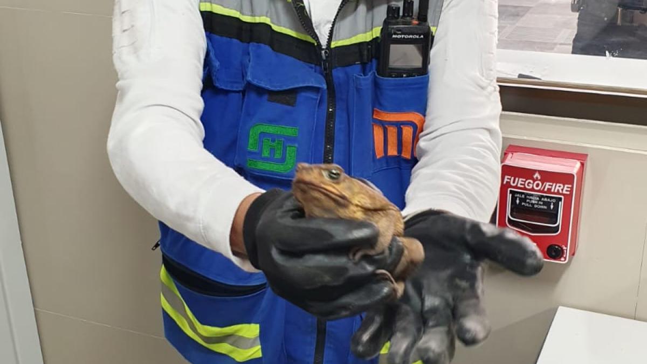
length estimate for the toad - 0.14 m.
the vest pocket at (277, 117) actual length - 0.16 m.
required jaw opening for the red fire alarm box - 0.12 m.
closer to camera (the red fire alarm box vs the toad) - The toad.
